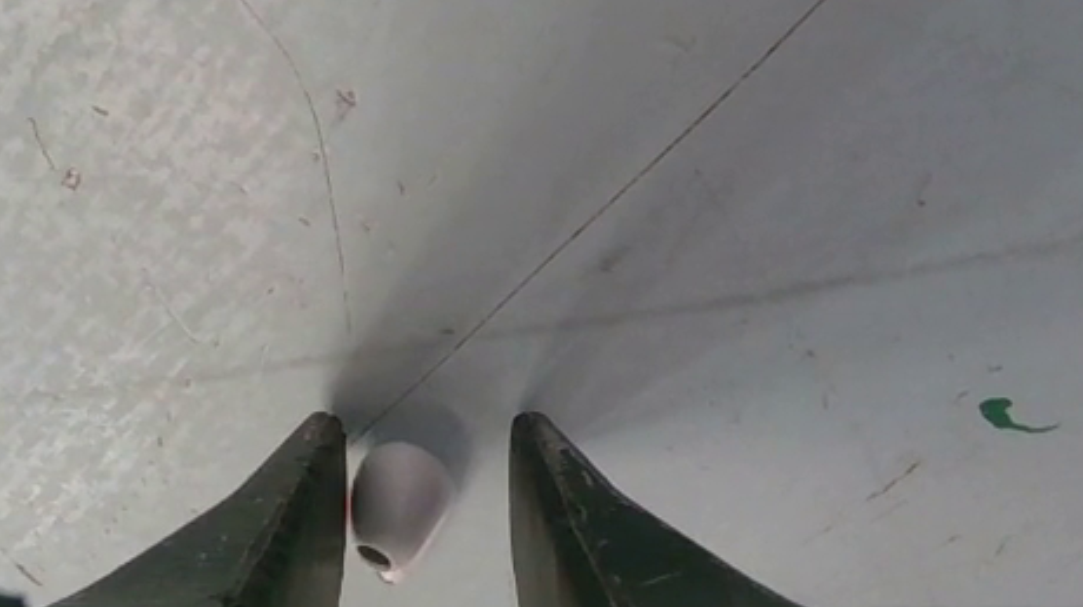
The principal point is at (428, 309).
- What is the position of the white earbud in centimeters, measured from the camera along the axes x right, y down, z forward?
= (-0.4, 2.7, 14.9)
